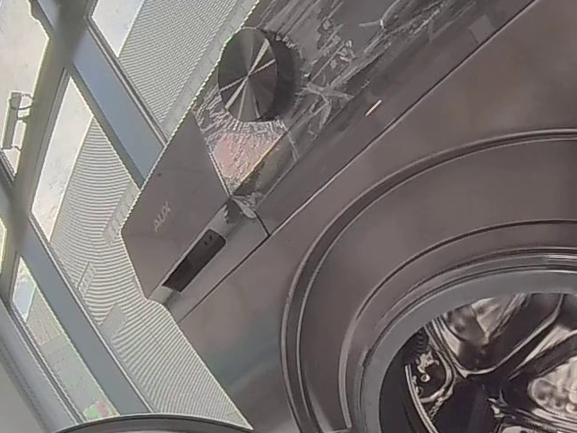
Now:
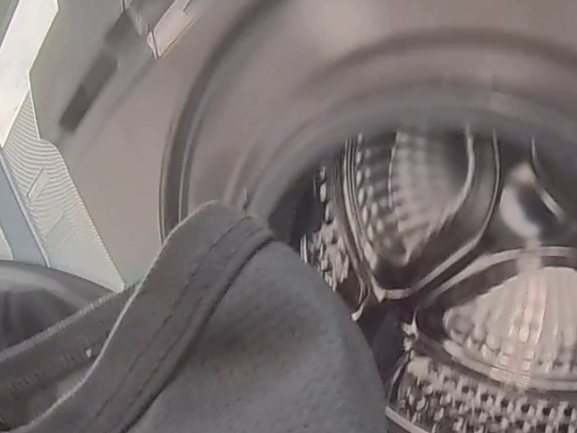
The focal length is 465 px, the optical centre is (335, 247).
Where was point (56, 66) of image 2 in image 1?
[158, 238]
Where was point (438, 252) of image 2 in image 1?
[517, 332]
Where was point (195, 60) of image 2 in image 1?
[307, 243]
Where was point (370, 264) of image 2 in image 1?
[453, 350]
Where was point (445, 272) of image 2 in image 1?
[524, 347]
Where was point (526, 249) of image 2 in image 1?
out of view
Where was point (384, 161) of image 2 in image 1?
hidden
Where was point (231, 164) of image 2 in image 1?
[347, 321]
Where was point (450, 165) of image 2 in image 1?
hidden
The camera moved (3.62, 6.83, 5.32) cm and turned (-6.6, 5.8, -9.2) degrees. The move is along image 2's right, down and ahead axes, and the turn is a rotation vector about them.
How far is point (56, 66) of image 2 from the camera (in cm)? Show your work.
Match in image 1: (158, 238)
Lens distortion: too large to triangulate
Depth by eye ≈ 34.8 cm
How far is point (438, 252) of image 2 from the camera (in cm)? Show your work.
Match in image 1: (517, 332)
Lens distortion: too large to triangulate
Depth by eye ≈ 56.6 cm
